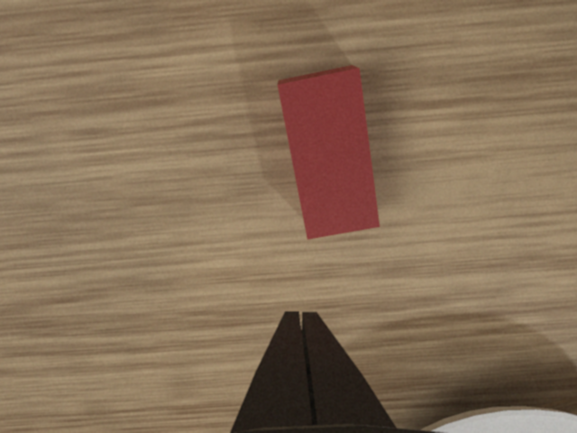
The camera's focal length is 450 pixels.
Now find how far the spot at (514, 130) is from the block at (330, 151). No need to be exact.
0.08 m
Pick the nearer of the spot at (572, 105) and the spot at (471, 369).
the spot at (572, 105)
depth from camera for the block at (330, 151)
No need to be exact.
0.17 m
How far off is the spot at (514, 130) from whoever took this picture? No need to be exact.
0.19 m
